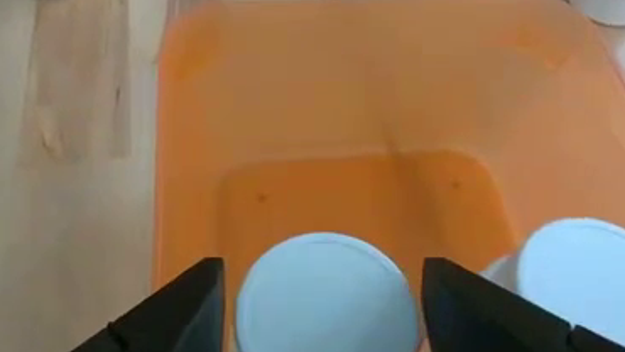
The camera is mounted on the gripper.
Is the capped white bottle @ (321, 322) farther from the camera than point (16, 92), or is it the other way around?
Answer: point (16, 92)
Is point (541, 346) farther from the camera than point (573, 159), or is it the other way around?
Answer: point (573, 159)
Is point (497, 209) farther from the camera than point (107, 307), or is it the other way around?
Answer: point (497, 209)
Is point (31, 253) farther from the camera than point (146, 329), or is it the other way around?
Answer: point (31, 253)
